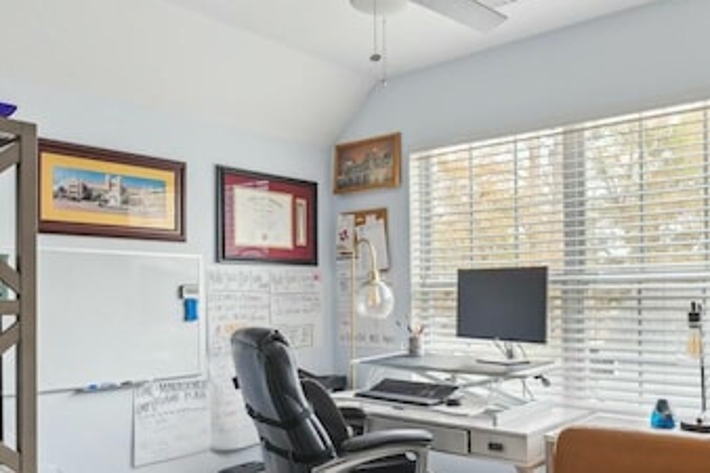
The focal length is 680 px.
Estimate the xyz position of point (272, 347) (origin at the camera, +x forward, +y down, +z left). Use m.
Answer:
(2.26, 0.37, 0.27)

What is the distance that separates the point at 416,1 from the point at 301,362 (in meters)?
2.27

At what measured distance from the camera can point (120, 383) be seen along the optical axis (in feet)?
10.3

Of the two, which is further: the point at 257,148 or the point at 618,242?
the point at 257,148

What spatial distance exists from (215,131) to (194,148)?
6.3 inches

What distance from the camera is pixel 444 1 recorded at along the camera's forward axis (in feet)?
7.35

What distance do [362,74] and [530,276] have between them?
1.64 meters

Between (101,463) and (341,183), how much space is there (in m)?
1.95

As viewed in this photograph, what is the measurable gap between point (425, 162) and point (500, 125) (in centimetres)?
51

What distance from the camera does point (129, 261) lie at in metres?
3.20

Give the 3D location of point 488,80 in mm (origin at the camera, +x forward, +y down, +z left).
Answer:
(3415, -764, -675)

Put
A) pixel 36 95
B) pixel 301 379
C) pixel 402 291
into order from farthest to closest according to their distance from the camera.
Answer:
pixel 402 291, pixel 36 95, pixel 301 379

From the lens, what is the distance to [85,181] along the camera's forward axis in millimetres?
3097

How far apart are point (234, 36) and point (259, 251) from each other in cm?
107

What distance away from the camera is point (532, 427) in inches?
94.4

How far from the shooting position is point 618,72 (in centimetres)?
292

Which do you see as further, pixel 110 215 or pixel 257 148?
pixel 257 148

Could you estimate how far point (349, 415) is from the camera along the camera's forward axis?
9.37 ft

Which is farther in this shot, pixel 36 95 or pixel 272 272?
pixel 272 272

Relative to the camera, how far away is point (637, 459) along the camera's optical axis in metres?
1.74

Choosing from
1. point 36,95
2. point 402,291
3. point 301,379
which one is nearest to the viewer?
point 301,379

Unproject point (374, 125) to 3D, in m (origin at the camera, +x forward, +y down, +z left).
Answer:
(3.93, -0.62, -0.13)

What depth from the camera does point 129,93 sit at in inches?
128
